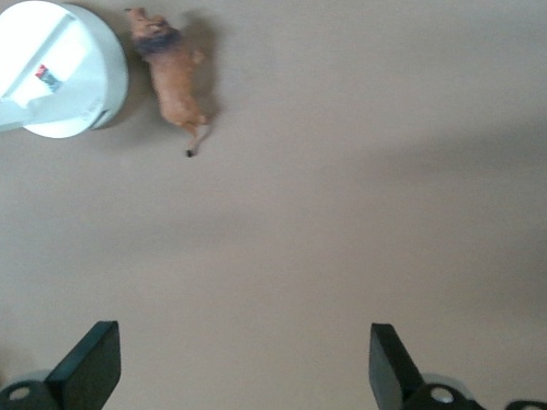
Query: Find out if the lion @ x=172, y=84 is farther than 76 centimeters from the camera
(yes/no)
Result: No.
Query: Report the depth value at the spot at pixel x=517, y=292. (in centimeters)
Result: ~39.5 centimeters.
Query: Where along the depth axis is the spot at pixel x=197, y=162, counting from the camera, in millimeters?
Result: ~408 millimeters.
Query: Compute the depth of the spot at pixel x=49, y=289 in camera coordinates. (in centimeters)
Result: ~50.0 centimeters.
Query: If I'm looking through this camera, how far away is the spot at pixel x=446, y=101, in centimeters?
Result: ~34.6 centimeters.
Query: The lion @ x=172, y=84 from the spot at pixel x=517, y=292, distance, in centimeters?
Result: ~35.8 centimeters.
